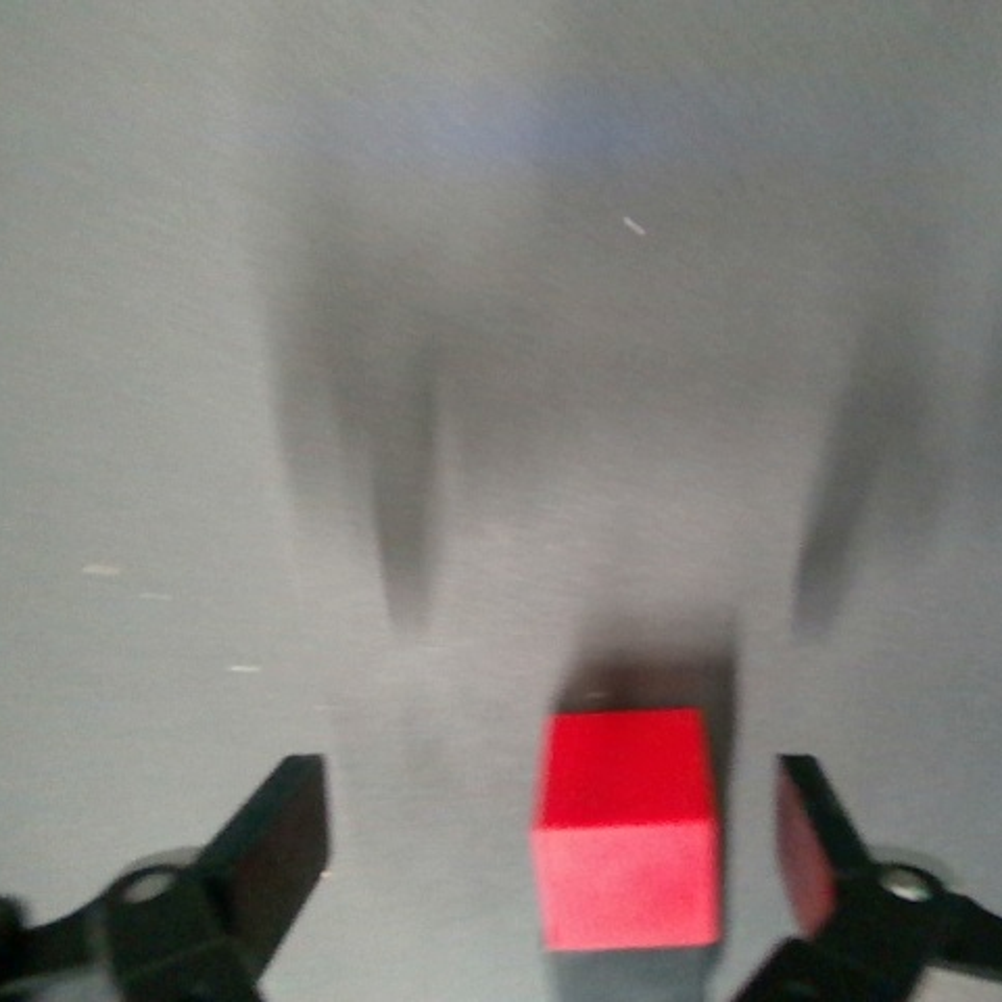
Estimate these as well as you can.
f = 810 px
Input: How far does the camera sit from the red cube in inches?
Output: 6.1 inches.
Input: gripper aperture needed for the red cube in inches?
Output: 1.4 inches.
